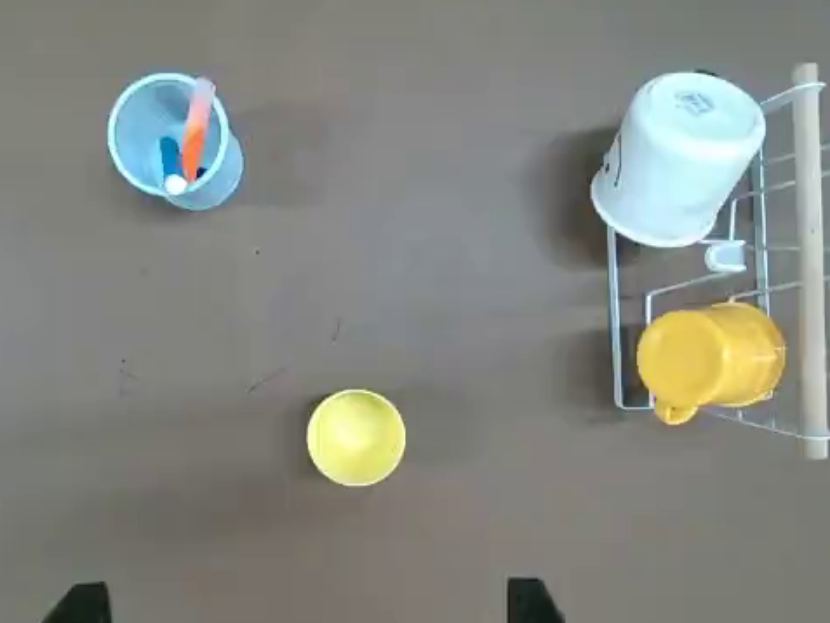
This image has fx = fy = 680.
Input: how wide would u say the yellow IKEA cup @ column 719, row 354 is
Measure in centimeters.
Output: 9.8 cm
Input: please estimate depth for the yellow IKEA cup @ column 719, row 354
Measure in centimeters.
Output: 43.4 cm
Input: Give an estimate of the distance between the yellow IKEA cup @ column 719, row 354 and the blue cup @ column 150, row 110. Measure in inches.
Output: 17.7 in
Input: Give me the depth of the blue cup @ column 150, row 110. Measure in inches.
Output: 20.7 in
